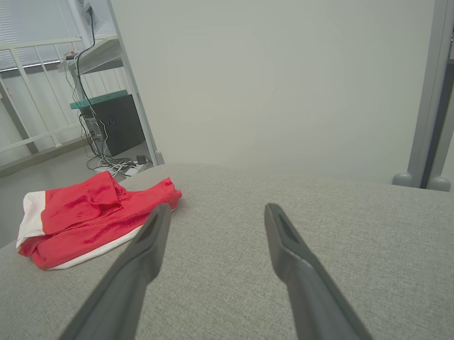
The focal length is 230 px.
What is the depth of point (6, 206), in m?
1.778
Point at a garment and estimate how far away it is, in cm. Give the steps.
Location: (83, 217)
Endpoints: (16, 239), (181, 193)
Size in pixels = sqrt((181 - 16)**2 + (239 - 193)**2) = 171 px
Physical size ~ 23.8 cm
Distance from the camera = focal length * physical size / size in pixels = 230 * 23.8 / 171 = 32.0 cm
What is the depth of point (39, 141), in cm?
252.2
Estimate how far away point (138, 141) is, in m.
2.436
